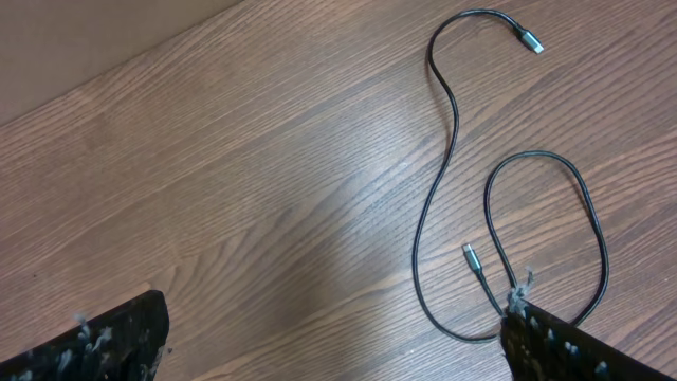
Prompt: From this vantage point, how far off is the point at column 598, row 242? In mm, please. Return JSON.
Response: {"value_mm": 378}

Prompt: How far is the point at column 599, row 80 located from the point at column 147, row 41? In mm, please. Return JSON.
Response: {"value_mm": 535}

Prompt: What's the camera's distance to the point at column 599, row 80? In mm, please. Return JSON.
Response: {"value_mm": 393}

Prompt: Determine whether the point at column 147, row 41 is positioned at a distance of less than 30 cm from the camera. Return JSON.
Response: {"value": false}

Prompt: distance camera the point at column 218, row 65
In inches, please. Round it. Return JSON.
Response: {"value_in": 16}

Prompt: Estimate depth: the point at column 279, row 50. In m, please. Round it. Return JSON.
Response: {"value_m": 0.41}

